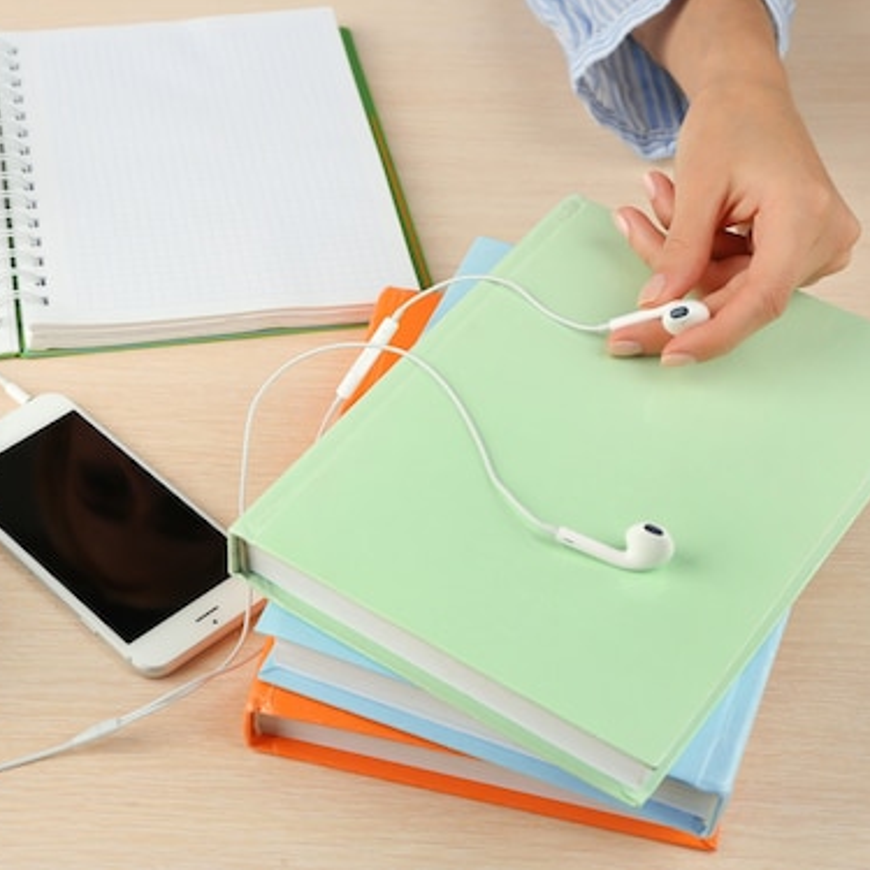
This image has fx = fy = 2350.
Find the distance between the blue book seen at (472, 738) and the camera. Use cm.
75.0
From where the camera stands, is the orange book seen at (421, 762) or the open spiral notebook seen at (22, 212) closer?
orange book
Please give distance of the orange book seen at (421, 762) from the blank lined page seen at (203, 177). Use cm.
28.9
Estimate the camera's range to the white smartphone. Use cm.
82.3
I'm about to grab the blank lined page seen at (203, 177). How wide is it, in cm?
15.2
How far off is the blank lined page seen at (203, 177) from whoever took this picture, in cm?
95.8
